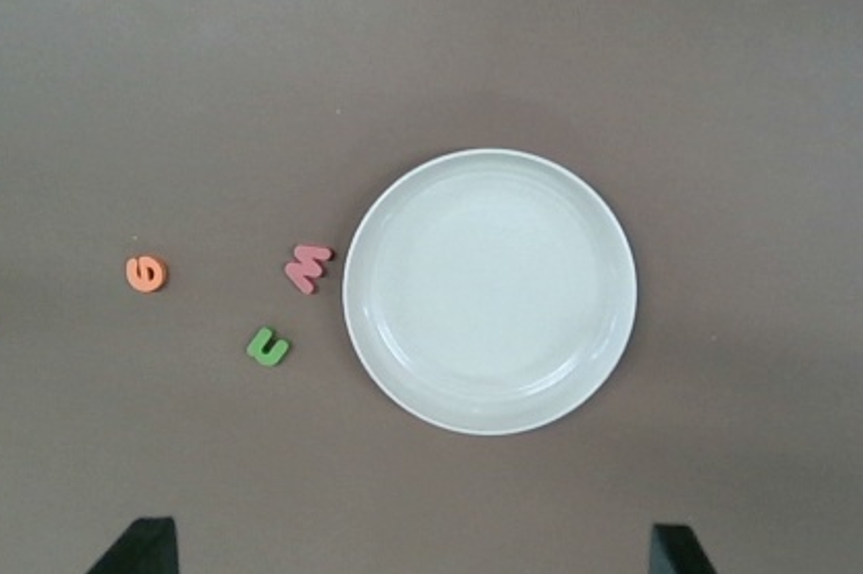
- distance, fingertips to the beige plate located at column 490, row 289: 40 centimetres.
